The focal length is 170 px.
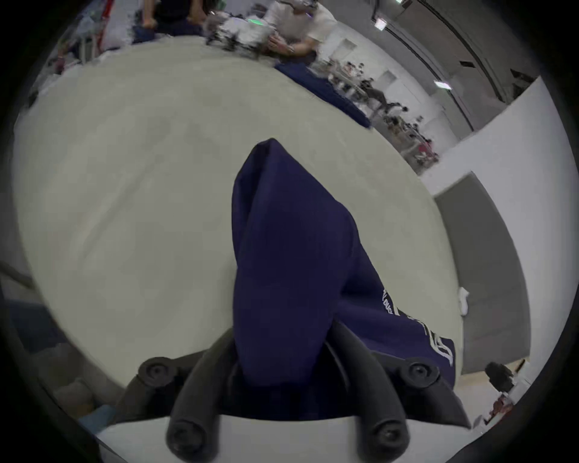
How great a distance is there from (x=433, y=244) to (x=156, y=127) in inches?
32.24

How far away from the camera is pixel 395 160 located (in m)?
0.67

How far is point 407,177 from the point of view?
0.67 meters

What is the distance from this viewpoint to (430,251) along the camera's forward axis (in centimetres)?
44.2

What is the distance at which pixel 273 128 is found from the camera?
0.861 feet

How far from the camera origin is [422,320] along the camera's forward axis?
275 mm

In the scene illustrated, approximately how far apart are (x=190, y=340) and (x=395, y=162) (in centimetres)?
87.3

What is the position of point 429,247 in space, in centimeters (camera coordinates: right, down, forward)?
(46.5, 5.3, 44.8)

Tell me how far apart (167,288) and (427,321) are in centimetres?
49.3

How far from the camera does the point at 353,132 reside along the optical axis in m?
0.49

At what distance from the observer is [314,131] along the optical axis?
0.33 metres

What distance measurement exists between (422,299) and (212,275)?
42.8 cm

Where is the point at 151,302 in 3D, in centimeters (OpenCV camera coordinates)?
(-10.8, 5.5, 9.7)

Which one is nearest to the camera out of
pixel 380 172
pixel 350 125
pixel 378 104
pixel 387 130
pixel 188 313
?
pixel 188 313

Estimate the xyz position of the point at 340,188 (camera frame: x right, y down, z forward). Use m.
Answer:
(0.087, -0.076, 0.282)

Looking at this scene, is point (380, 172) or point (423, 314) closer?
point (423, 314)

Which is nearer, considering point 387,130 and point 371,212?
point 371,212

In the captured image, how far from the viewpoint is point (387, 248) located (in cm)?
28.8

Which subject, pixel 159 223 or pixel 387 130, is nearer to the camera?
pixel 159 223

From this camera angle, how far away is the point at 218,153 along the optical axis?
0.19 meters

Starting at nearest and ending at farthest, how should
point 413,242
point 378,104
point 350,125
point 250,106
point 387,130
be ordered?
1. point 250,106
2. point 413,242
3. point 350,125
4. point 378,104
5. point 387,130

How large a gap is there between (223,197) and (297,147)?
0.17 m

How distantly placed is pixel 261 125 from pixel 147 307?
11.43 inches
